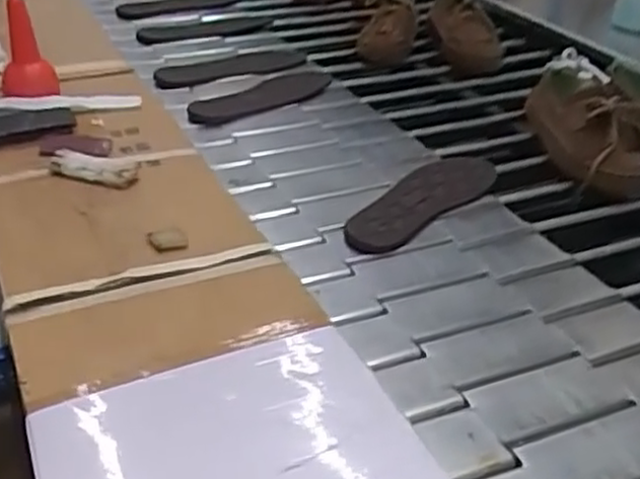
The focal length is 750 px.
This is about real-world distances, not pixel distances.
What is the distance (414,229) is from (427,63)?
0.49 metres

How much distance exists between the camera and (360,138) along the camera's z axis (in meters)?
1.02

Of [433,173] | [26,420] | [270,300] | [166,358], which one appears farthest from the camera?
[433,173]

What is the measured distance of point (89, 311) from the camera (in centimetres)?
61.8

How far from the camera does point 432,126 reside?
1.05 meters

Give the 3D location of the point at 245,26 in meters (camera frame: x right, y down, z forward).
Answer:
(-0.140, -0.401, 1.411)

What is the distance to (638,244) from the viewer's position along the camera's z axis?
0.83m

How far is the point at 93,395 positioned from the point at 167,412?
0.189ft

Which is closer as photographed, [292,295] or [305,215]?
[292,295]

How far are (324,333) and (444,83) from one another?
664 mm

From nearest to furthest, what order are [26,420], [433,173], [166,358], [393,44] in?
[26,420]
[166,358]
[433,173]
[393,44]

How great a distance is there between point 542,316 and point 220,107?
21.97 inches

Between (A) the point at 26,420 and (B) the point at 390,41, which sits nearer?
(A) the point at 26,420

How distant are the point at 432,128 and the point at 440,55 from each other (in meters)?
0.27

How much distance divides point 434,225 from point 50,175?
423 mm

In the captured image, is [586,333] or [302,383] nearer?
[302,383]

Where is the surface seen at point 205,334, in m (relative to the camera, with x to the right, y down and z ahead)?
(-0.092, 0.077, 0.595)

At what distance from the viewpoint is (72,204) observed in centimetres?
75.3

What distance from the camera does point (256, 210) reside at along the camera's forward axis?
2.770 ft

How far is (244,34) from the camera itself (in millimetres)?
1377

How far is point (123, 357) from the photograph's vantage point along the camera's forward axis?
1.878 feet

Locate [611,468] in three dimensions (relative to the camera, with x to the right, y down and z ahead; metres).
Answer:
(0.214, 0.169, 0.569)

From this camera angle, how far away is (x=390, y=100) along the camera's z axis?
112.9 cm
